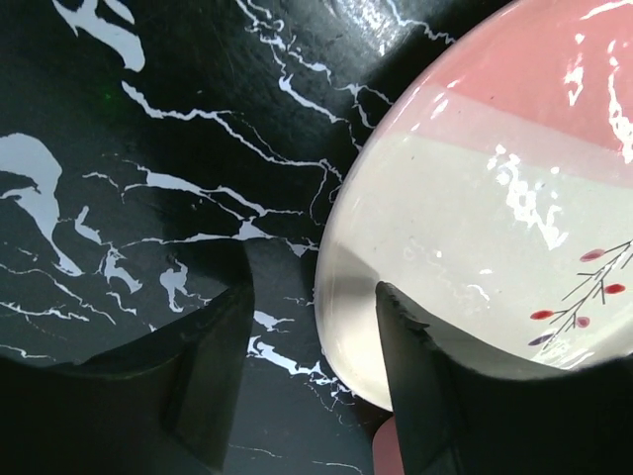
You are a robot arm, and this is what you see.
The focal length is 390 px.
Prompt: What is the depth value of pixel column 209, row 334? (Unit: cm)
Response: 9.6

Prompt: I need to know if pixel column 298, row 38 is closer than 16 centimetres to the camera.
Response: Yes.

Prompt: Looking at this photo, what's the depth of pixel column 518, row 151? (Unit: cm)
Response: 13.5

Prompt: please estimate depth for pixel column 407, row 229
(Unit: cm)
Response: 14.3

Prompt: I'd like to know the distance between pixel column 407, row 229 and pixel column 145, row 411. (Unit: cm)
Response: 10.7

